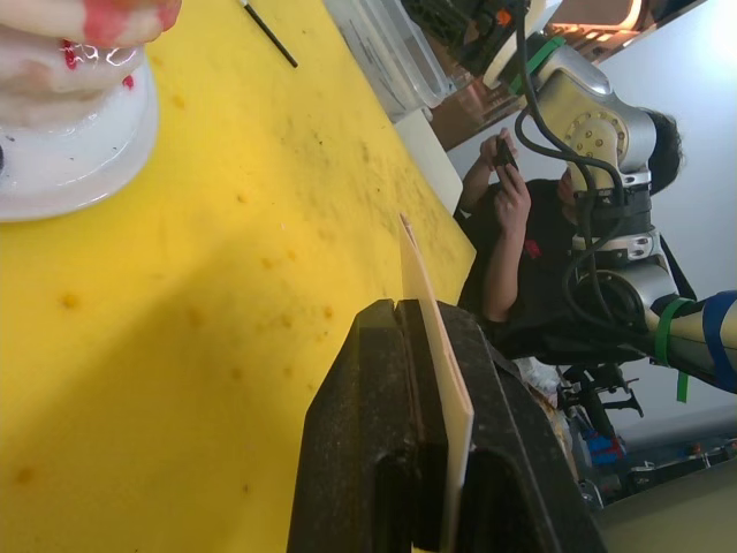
1. Pick the farther one: the spot at pixel (390, 328) or the spot at pixel (609, 280).
spot at pixel (609, 280)
